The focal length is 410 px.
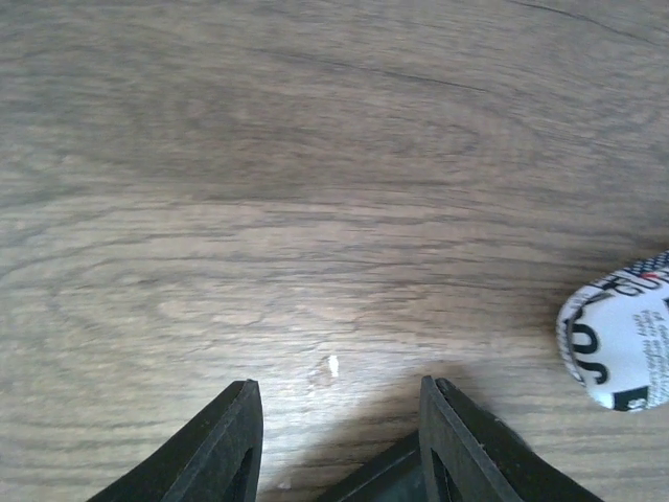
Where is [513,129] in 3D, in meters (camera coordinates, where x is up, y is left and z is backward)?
(0.063, -0.088, -0.203)

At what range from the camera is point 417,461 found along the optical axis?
187mm

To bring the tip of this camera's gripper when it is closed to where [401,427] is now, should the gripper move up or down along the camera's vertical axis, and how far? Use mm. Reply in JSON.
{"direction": "down", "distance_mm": 53}

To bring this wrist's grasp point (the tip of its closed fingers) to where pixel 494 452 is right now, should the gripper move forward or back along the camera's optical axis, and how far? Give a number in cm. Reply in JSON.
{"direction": "back", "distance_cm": 3.6}

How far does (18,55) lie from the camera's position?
0.169 meters

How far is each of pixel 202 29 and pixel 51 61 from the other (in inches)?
2.52

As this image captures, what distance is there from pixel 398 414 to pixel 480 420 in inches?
5.79

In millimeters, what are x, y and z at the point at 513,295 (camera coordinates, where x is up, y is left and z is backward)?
(-21, -90, -210)

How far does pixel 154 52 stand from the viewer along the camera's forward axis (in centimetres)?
17.7

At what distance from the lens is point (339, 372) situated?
0.200 meters

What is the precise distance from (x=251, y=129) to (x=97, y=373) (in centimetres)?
13.1

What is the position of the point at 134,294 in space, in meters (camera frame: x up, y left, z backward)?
(-0.018, 0.092, -0.183)

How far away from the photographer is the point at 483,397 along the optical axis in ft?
0.697

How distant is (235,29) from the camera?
0.181 m

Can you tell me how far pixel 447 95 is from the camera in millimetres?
197

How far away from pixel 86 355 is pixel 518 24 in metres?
0.258

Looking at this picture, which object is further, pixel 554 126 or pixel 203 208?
pixel 554 126

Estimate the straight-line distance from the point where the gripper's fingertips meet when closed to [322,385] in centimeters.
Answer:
10.9

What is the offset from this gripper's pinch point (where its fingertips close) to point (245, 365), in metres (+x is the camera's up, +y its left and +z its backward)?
(-0.018, 0.045, -0.098)

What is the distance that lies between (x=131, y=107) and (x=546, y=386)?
246 millimetres

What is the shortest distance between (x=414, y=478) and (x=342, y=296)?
88 millimetres

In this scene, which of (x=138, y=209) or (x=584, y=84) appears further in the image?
(x=584, y=84)

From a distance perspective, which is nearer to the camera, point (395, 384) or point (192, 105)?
point (192, 105)

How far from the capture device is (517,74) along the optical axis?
7.94 inches

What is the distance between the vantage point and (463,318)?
207 millimetres
